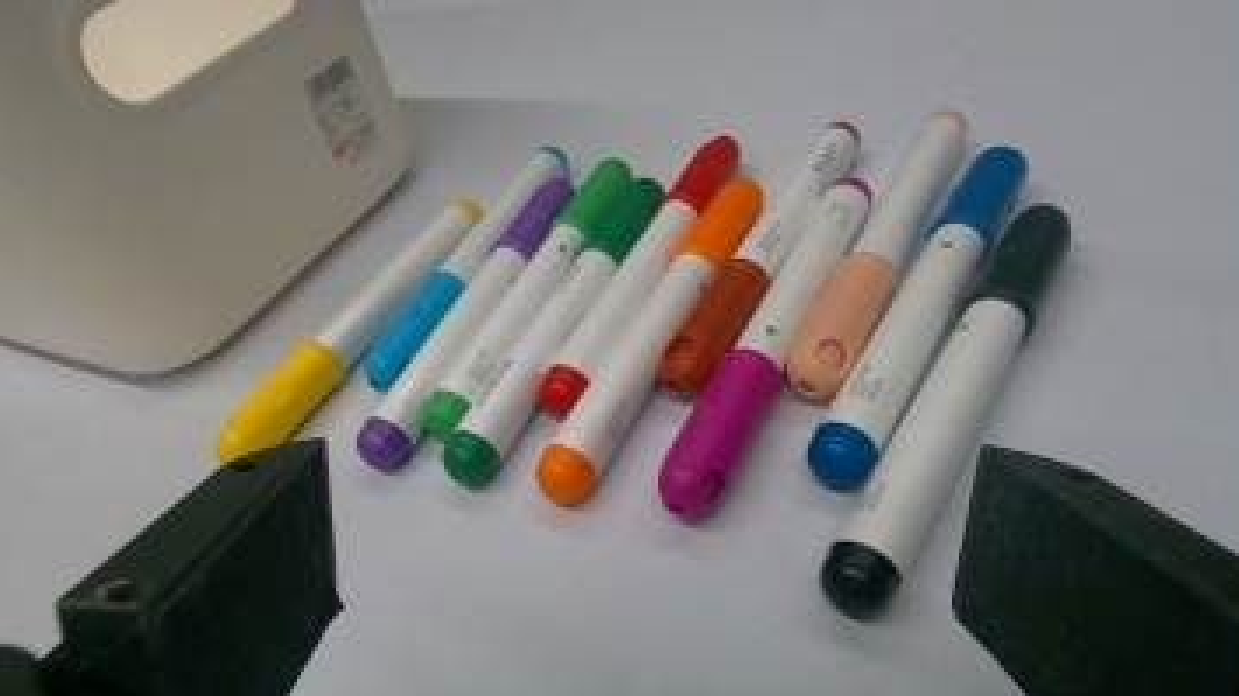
Q1. Looking at this image, is the blue cap at x=841, y=449 narrow enough for a gripper whose fingers open to 35 mm?
A1. Yes.

Q2. To place the blue cap at x=841, y=449 at the blue-capped marker at x=397, y=344, would a person move it down or up in the picture?
A2. Up.

Q3. For a robot that picked up the blue-capped marker at x=397, y=344, which way would it carry it to reach the blue cap at x=841, y=449, left or right in the frame?
A3. Right.

